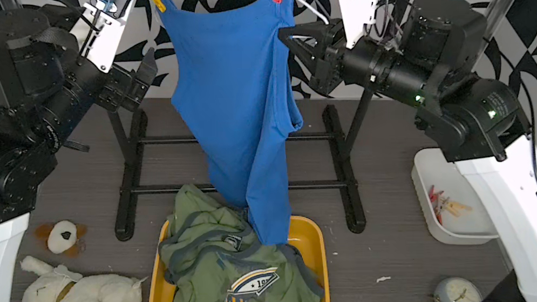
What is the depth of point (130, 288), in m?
0.79
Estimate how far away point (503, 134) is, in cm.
42.7
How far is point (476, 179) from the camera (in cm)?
42.0
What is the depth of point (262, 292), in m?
0.78
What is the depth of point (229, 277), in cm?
79.6
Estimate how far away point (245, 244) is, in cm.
81.8
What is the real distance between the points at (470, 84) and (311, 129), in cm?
72.7
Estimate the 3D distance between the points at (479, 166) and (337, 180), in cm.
65.6
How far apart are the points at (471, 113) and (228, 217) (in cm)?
56.3
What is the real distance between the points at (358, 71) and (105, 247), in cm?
72.1
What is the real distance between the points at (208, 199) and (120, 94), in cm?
49.3
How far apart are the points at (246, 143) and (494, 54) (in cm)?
75.9
